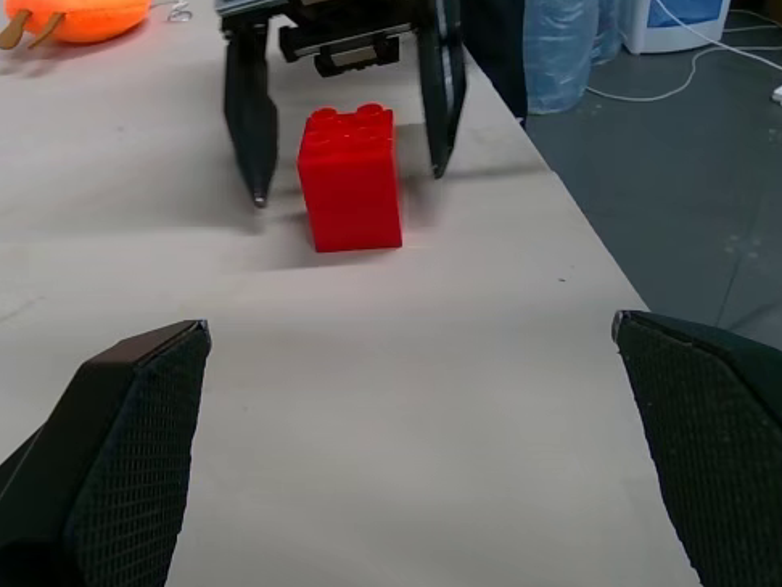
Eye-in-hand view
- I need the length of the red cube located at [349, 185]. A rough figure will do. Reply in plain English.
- The real-world length of the red cube located at [349, 185] comes to approximately 49 millimeters.
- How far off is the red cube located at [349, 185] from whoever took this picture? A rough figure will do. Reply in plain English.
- The red cube located at [349, 185] has a depth from the camera of 214 millimeters.
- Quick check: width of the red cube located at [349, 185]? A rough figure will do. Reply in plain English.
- The span of the red cube located at [349, 185] from edge to edge is 33 millimeters.
